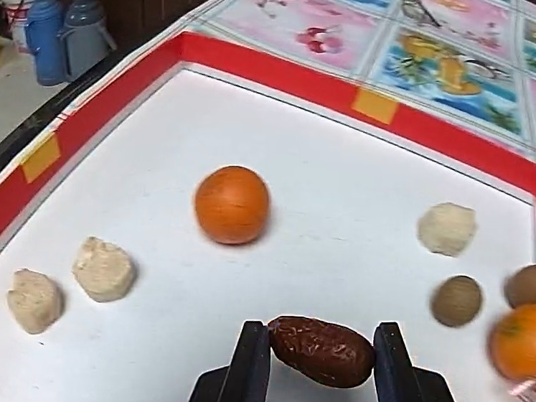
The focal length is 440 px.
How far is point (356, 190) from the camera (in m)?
0.22
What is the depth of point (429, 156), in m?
0.26
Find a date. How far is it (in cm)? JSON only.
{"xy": [323, 361], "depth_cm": 10.9}
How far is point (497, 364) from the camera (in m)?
0.17
